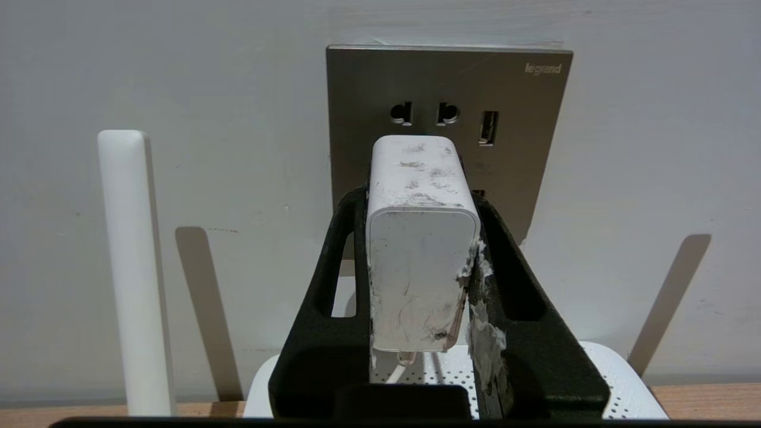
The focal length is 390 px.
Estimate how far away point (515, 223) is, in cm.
15.7
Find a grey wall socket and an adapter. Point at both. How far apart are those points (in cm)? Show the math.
Grey wall socket: at (446, 95), depth ≈ 12.9 cm
Adapter: at (423, 237), depth ≈ 8.6 cm
Difference across the image ≈ 4.7 cm
Depth difference = 12.9 - 8.6 = 4.3 cm
Distance = √(difference across the image² + depth difference²) = √(4.7² + 4.3²) = 6.4 cm
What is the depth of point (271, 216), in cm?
16.7
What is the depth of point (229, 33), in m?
0.129
